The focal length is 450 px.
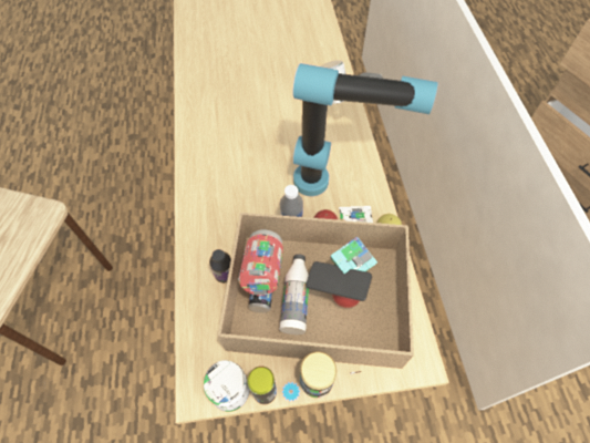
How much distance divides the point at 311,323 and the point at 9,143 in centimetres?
189.3

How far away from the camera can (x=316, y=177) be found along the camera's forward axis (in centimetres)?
121.6

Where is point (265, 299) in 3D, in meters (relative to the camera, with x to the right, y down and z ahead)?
(-0.069, 0.180, 1.055)

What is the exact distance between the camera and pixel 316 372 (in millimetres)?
918

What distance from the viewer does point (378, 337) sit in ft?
3.483

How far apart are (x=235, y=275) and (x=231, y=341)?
6.27 inches

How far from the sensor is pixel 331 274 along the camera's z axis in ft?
3.418

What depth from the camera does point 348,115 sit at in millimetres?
1408

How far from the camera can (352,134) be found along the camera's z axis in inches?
53.92

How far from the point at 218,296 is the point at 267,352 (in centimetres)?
19.0

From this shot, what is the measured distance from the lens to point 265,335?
1064 millimetres

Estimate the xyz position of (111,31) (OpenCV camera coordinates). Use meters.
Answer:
(-1.068, -1.103, 2.575)

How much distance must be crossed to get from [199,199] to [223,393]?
0.546m

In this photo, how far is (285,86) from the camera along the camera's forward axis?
147.2cm

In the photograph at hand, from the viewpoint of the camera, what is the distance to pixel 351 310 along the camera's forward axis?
1093mm

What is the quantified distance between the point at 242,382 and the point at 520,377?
80.5cm

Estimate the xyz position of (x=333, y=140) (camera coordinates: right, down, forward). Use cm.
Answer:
(11.6, -24.5, 135.9)
